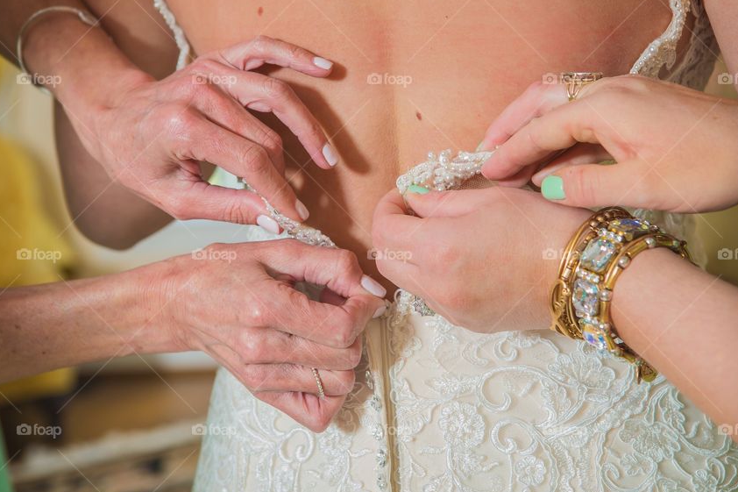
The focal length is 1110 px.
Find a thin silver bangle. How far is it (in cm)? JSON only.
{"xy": [37, 17], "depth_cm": 76.6}
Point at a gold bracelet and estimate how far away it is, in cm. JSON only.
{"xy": [600, 280], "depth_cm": 53.2}
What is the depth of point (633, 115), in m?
0.524
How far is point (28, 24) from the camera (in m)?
0.770
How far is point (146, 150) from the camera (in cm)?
64.8
